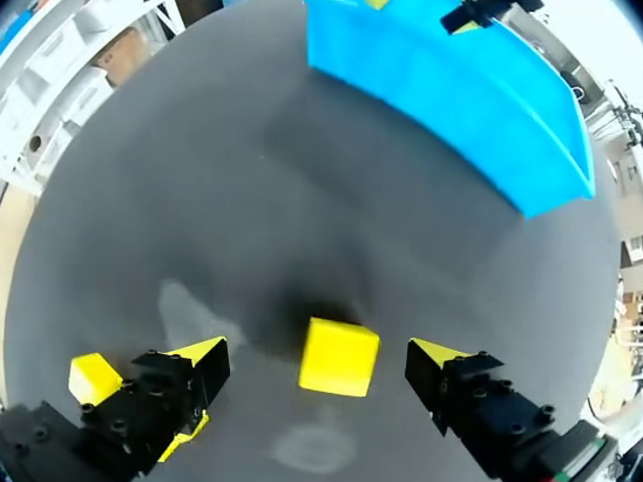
Prompt: Need the farther of pixel (448, 143) and pixel (266, 405) from the camera.
Response: Pixel (448, 143).

Prompt: What's the depth of pixel (361, 92) in this frame?
Response: 168 mm.

Prompt: For my depth test, please say which of pixel (244, 366) and the single yellow cube at (337, 358) is the farther object.
Response: Pixel (244, 366).

